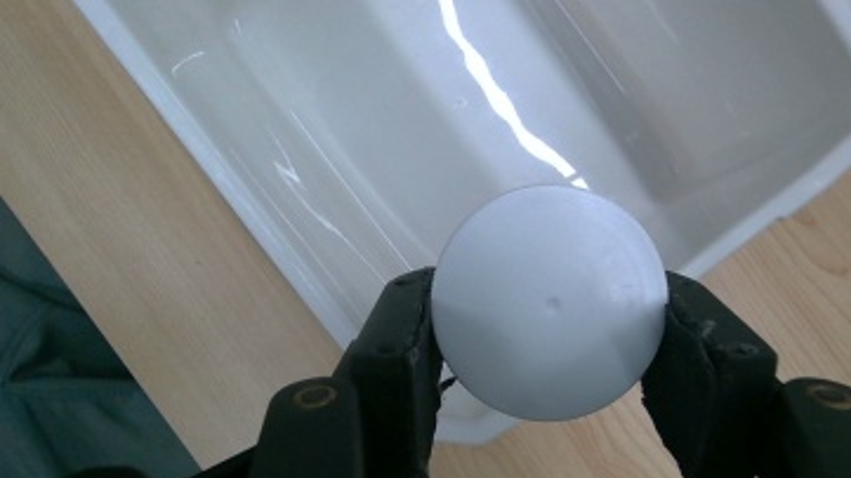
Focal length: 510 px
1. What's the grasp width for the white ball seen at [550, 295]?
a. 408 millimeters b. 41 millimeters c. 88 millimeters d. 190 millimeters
b
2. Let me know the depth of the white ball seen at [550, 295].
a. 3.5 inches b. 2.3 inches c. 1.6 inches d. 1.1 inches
a
